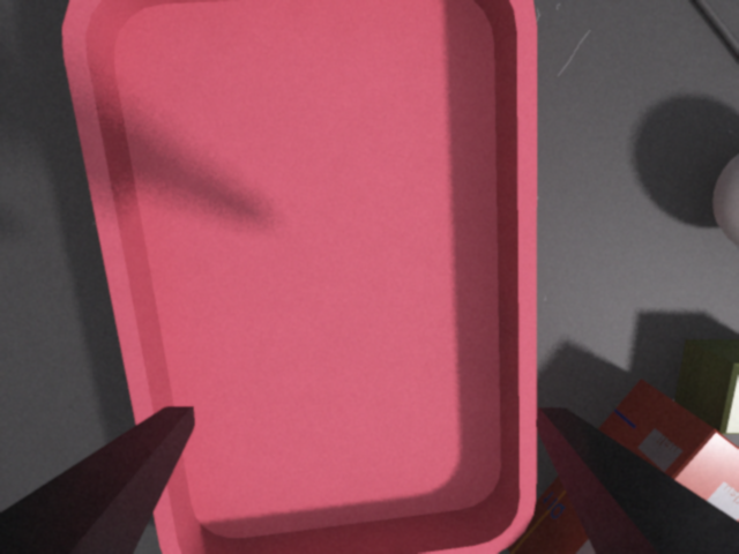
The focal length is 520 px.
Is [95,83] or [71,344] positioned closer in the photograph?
[95,83]

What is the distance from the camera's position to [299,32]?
167mm

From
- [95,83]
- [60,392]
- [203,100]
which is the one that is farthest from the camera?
[60,392]

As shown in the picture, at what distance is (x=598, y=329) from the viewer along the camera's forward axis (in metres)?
0.20

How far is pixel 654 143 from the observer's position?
0.622ft

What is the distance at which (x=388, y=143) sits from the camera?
6.98 inches

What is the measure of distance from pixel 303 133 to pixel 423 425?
0.12m

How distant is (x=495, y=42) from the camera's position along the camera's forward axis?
17.1cm

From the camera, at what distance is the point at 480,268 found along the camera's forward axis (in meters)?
0.19

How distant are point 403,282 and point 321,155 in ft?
0.17

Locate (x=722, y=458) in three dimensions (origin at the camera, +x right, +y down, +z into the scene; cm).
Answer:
(11.8, 6.1, 17.3)

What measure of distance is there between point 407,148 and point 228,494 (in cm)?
14.7

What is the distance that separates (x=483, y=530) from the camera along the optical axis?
20.0 centimetres

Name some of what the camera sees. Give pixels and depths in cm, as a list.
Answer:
- cube [710,382]: 19.4 cm
- tray [322,262]: 18.4 cm

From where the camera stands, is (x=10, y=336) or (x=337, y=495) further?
(x=337, y=495)

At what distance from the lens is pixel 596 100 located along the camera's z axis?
184 mm

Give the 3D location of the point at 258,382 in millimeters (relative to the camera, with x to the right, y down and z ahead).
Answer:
(-41, 39, 192)

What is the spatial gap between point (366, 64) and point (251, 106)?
4.0 cm
